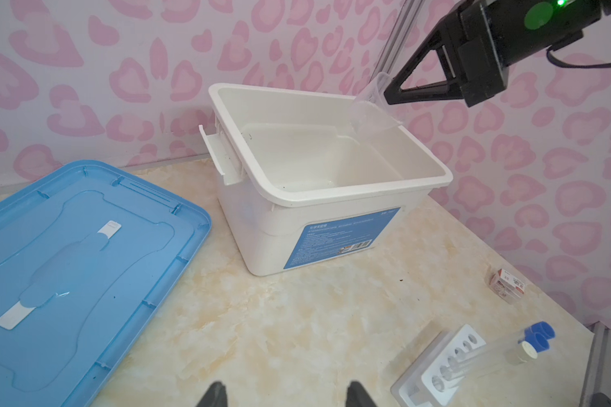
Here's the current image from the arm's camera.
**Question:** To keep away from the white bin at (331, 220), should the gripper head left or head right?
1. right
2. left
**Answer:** 2

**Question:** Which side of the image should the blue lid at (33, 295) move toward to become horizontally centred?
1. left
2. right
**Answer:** 2

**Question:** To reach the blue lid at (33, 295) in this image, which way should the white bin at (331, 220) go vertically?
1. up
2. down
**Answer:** 2

